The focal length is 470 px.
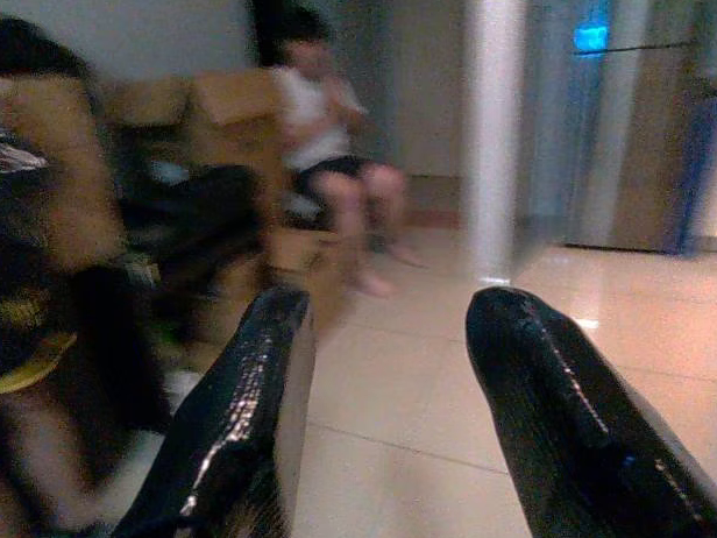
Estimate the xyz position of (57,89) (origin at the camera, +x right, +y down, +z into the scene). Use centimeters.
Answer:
(-56.4, -33.7, 87.6)

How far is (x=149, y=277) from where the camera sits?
1012 mm

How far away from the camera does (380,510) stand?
0.96 m

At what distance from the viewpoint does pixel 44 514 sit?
0.93 m

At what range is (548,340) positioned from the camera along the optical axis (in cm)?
7.4

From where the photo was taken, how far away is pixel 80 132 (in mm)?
913

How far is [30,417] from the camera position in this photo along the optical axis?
86.2 cm

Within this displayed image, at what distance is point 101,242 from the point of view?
964 mm

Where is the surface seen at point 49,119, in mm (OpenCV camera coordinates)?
(-579, -281, 876)

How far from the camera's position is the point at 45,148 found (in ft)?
2.87

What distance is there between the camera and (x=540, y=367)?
0.232 ft

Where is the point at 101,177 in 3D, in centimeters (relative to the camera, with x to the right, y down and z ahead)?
(-52.7, -18.8, 96.1)

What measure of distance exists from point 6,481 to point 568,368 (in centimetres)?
114.5
